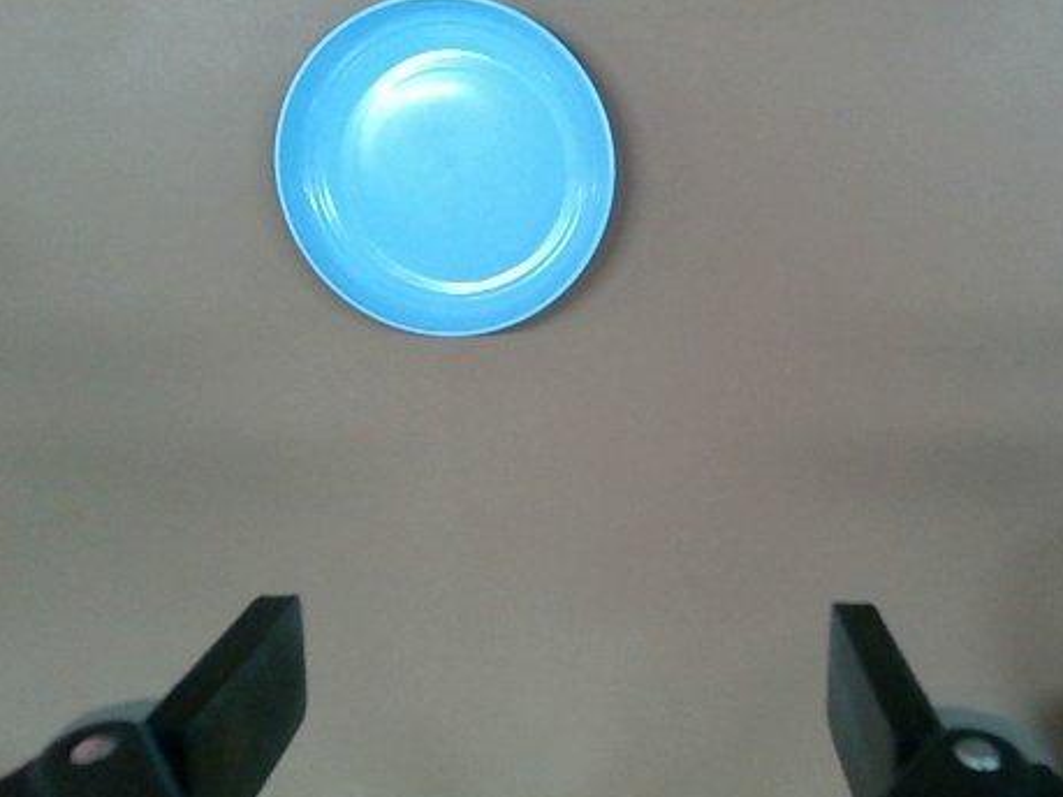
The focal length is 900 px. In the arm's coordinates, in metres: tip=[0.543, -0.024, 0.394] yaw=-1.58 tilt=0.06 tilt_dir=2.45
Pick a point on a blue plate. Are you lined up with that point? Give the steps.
Blue plate: at (445, 137)
Spot straight below the gripper: (633, 290)
Gap right in the image ≈ -0.111 m
Gap up in the image ≈ 0.095 m
Image right, in the arm's axes = (cos(yaw), sin(yaw)) = (cos(-1.58), sin(-1.58)) = (-0.009, -1.000)
Image up, in the arm's axes = (-sin(yaw), cos(yaw)) = (1.000, -0.009)
Move = gap right · image right + gap up · image up = -0.111 · (-0.009, -1.000) + 0.095 · (1.000, -0.009) = (0.096, 0.110) m
New position = tip + move = (0.543, -0.024) + (0.096, 0.110) = (0.639, 0.086) m
Length of the move = √(0.096² + 0.110²) = 0.146 m
Lined up (within 0.02 m)? 0.146 ≥ 0.02, so no
